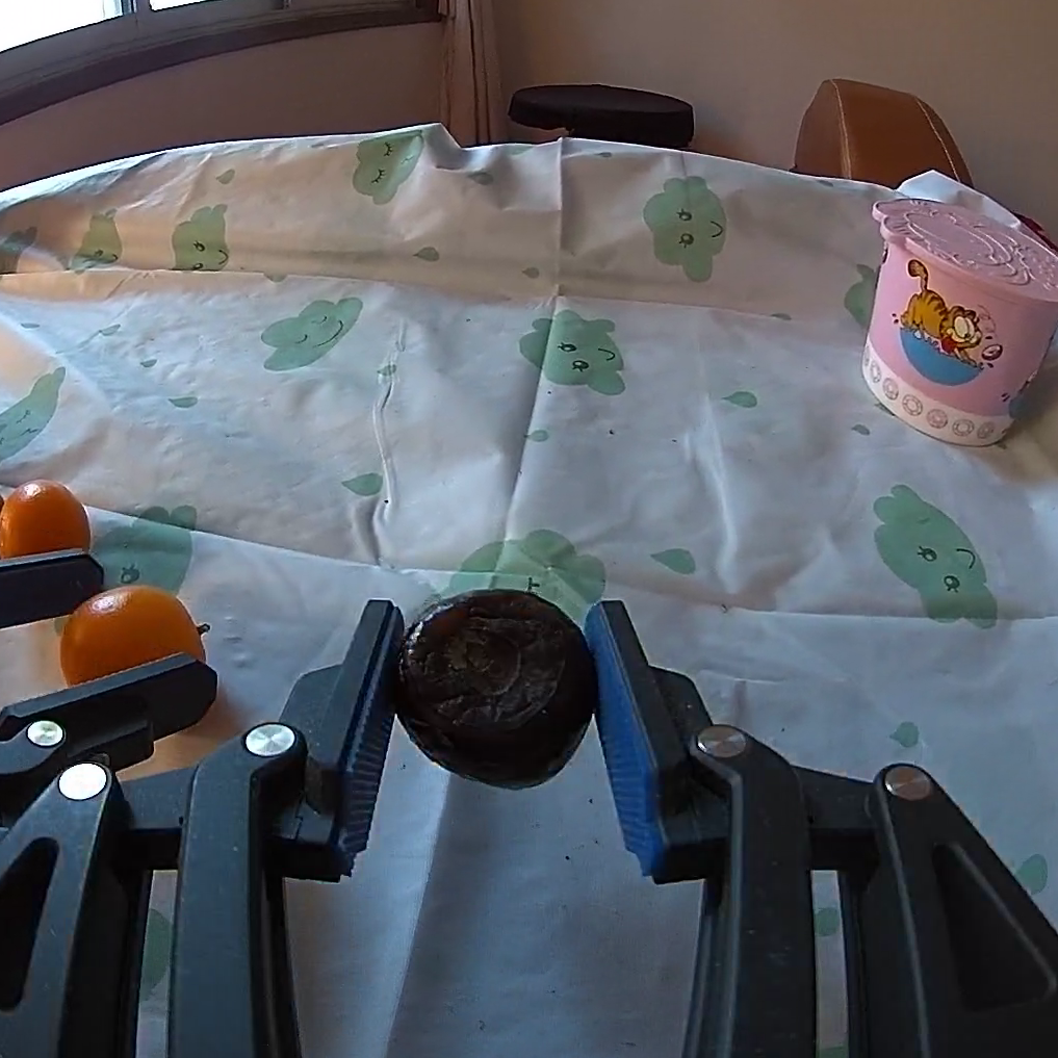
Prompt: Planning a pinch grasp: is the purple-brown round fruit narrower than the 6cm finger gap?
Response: Yes.

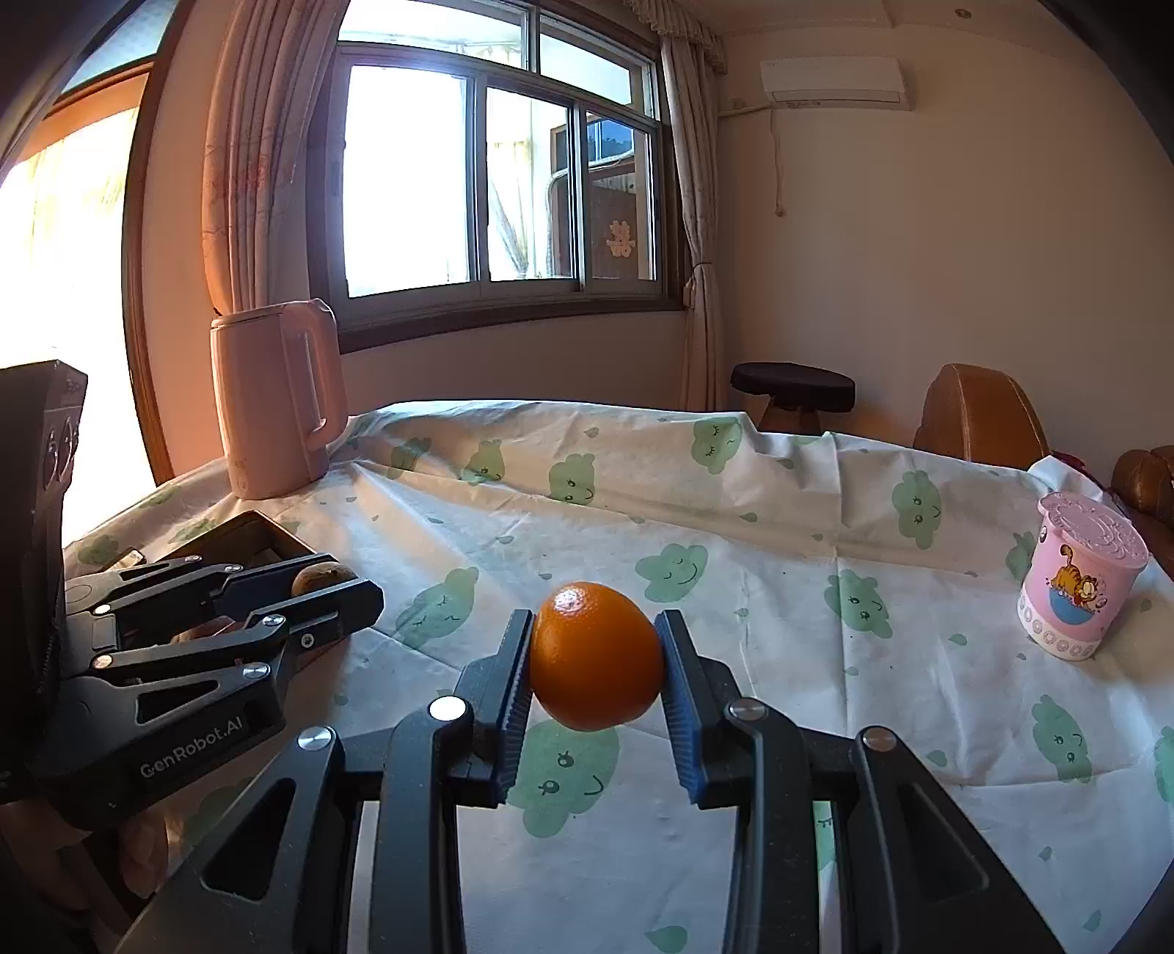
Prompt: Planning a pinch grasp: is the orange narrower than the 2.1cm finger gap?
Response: No.

